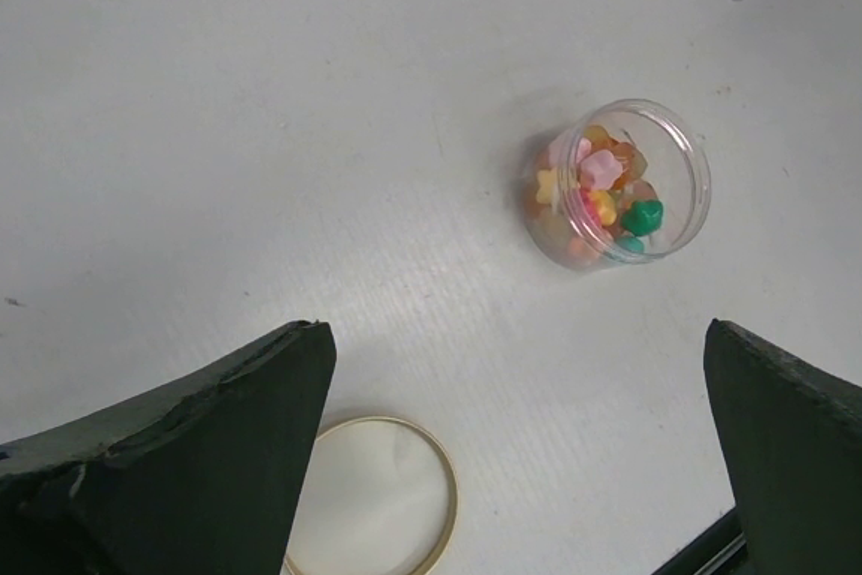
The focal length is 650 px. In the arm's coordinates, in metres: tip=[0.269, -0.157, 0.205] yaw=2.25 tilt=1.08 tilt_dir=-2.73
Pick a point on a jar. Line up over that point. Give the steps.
Jar: pixel (615, 193)
Where the gripper would land: (348, 343)
Offset right in the picture ≈ 0.122 m
Offset up in the picture ≈ 0.076 m
Picture right, in the arm's axes = (cos(yaw), sin(yaw)) = (cos(2.25), sin(2.25)) = (-0.628, 0.778)
Picture up, in the arm's axes = (-sin(yaw), cos(yaw)) = (-0.778, -0.628)
Move = offset right × picture right + offset up × picture up = 0.122 × (-0.628, 0.778) + 0.076 × (-0.778, -0.628) = (-0.136, 0.047) m
Target = tip + move = (0.269, -0.157) + (-0.136, 0.047) = (0.133, -0.110) m
Distance to move = √((-0.136)² + 0.047²) = 0.144 m
Lined up before the move (within 0.02 m)? 0.144 ≥ 0.02, so no
